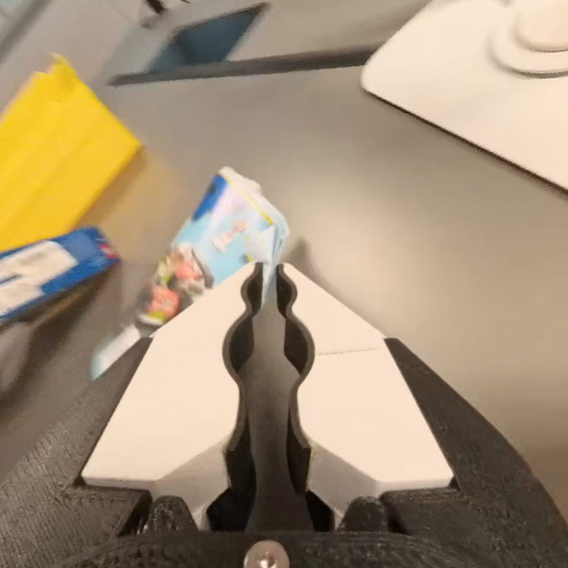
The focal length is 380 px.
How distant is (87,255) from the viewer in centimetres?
32.5

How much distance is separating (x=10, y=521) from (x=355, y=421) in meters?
0.060

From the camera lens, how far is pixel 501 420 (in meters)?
0.146

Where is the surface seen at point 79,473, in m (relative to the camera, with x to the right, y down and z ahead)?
(-0.035, 0.033, 0.063)

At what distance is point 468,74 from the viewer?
0.769 ft

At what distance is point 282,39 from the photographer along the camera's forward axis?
0.406m

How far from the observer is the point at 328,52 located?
0.344 m

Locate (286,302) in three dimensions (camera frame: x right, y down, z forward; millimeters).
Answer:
(0, 7, 123)

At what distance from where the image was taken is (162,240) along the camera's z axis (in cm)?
34.7

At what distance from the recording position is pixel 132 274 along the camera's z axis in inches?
13.74

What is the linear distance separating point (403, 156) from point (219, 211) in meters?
0.124

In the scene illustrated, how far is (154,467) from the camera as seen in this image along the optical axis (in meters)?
0.064

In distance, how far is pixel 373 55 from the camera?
0.304 metres

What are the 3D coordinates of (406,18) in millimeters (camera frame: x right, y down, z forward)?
(92, -201, 304)
